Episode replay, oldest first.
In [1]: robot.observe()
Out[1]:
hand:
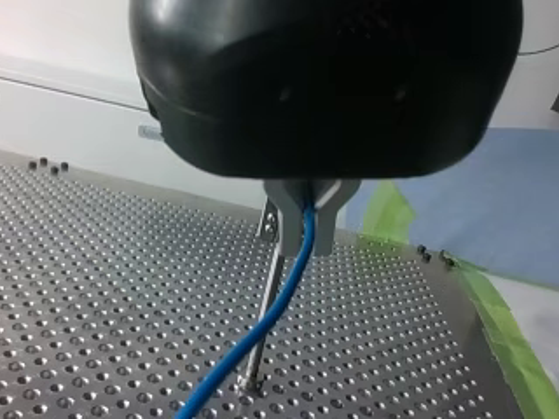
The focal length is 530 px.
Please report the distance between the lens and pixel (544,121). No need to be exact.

130cm

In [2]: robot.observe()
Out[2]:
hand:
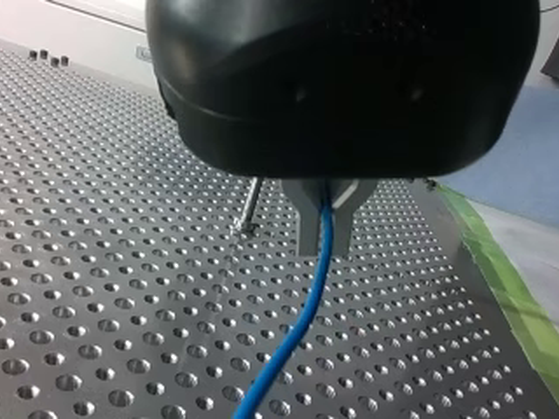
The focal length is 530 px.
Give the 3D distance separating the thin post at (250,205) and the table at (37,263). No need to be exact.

15cm

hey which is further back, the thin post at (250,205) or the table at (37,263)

the thin post

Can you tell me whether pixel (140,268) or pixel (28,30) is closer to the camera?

pixel (140,268)

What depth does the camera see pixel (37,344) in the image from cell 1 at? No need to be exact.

34cm

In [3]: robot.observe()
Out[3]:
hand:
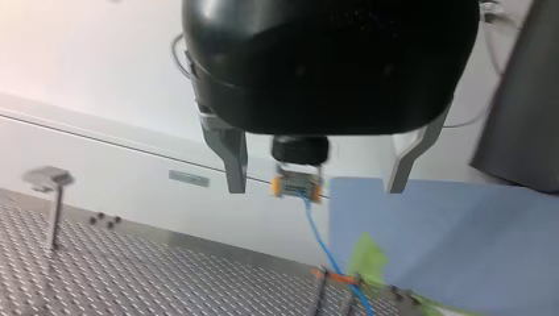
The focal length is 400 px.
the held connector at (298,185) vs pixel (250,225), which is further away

pixel (250,225)

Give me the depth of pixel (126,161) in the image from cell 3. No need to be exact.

116cm

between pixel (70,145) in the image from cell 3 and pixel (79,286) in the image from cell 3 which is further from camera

pixel (70,145) in the image from cell 3

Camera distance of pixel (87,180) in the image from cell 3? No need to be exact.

117cm

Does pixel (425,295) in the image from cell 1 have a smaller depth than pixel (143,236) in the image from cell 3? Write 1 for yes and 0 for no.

1

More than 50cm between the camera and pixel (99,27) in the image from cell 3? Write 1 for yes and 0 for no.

1

